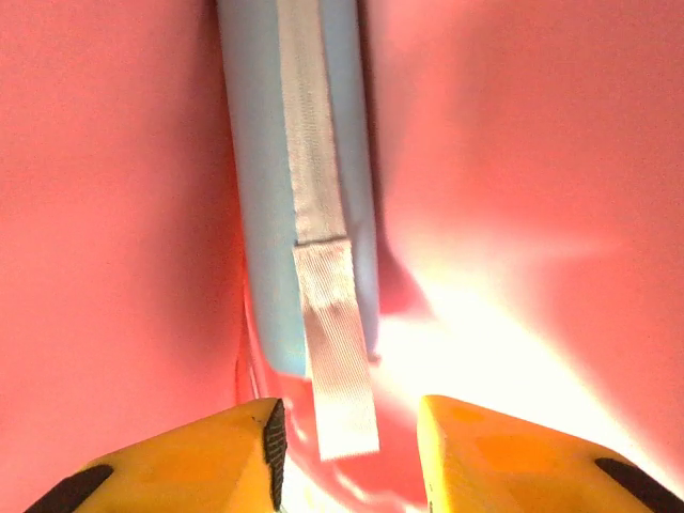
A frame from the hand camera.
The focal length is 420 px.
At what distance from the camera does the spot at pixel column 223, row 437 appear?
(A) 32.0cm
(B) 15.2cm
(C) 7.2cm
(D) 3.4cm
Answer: C
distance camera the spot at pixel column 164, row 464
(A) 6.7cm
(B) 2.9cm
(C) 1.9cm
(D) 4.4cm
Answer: A
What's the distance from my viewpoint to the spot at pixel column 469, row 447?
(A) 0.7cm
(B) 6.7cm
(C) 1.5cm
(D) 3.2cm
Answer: B
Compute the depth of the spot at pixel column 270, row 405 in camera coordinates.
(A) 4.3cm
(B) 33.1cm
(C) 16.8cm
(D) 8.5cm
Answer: D
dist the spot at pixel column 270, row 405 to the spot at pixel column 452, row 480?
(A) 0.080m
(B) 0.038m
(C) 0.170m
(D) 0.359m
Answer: B
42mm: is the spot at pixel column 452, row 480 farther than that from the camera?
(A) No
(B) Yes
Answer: B
